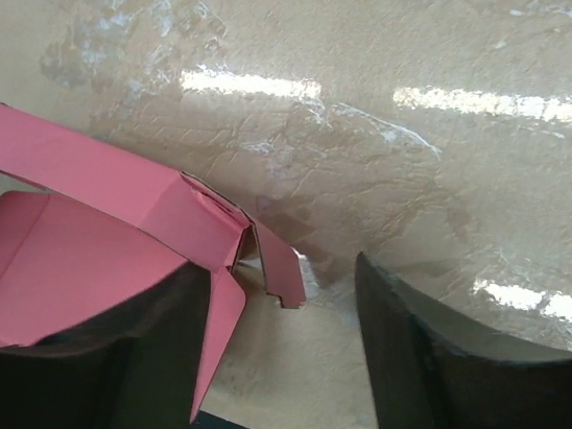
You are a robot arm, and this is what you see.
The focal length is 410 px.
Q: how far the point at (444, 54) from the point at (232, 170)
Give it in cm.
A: 11.0
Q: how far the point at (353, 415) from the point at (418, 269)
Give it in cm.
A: 8.0
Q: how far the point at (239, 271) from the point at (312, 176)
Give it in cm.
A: 6.2
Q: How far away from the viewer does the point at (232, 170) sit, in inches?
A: 8.2
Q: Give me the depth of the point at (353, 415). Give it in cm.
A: 19.9
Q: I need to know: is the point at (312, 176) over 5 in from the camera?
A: Yes.
